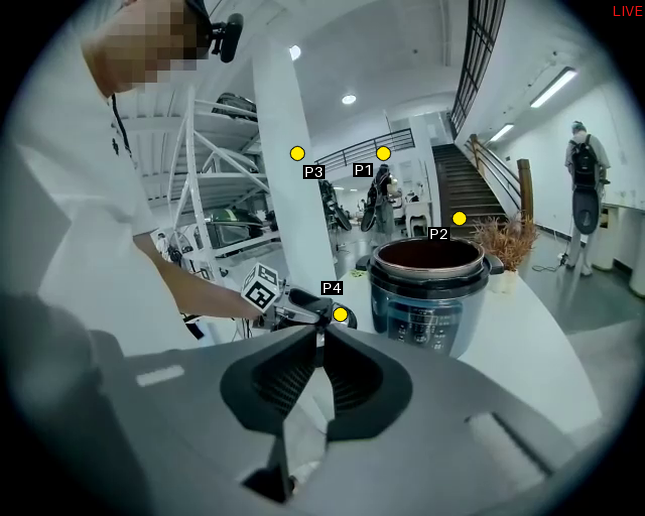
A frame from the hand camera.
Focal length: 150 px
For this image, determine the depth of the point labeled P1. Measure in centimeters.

roughly 535.0 cm

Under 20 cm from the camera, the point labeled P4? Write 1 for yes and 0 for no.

0

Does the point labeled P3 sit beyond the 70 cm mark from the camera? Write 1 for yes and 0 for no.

1

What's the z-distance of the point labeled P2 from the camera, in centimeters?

roughly 217.2 cm

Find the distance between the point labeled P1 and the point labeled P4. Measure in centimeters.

roughly 696.4 cm

